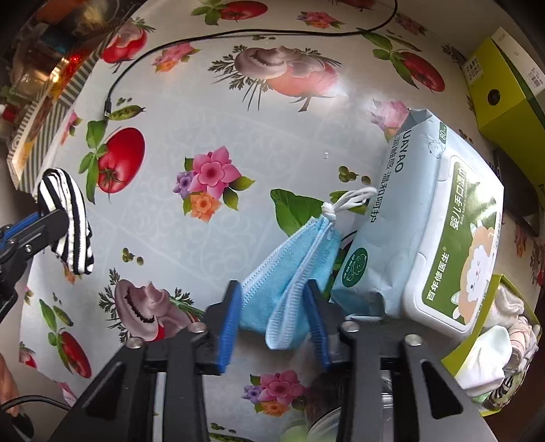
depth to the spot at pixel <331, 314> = 84 millimetres
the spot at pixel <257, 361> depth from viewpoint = 136 millimetres
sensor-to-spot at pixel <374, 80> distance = 160 millimetres
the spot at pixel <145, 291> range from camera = 146 millimetres
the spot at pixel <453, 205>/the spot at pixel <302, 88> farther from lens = the spot at pixel <302, 88>
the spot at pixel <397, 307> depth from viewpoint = 78 millimetres
